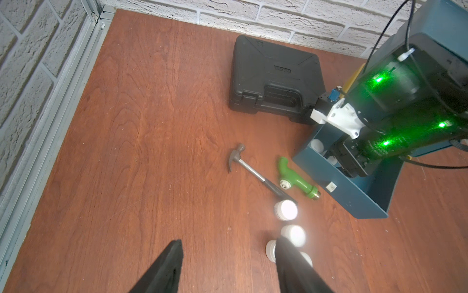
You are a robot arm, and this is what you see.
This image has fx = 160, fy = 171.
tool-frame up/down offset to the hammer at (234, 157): Down 7.9 cm.
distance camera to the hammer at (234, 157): 34.3 cm.
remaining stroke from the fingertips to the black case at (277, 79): 34.3 cm.
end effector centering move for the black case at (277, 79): Right 10.7 cm; up 5.3 cm.
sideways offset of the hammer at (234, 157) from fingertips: Right 0.9 cm.
